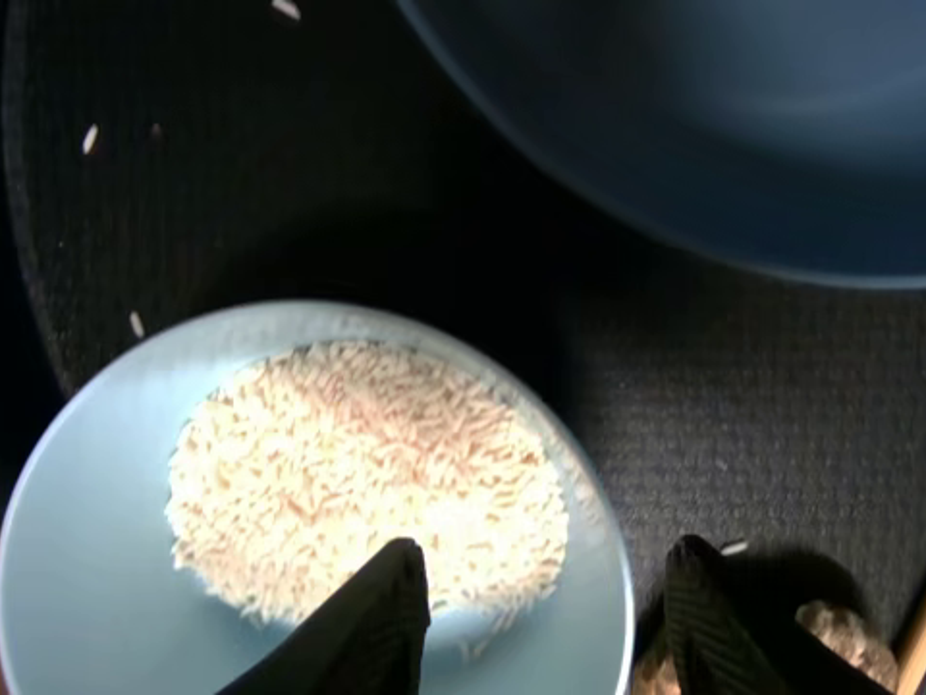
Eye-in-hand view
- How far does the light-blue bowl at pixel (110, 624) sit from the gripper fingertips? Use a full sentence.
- The Euclidean distance from the gripper fingertips to the light-blue bowl at pixel (110, 624) is 10.3 centimetres.
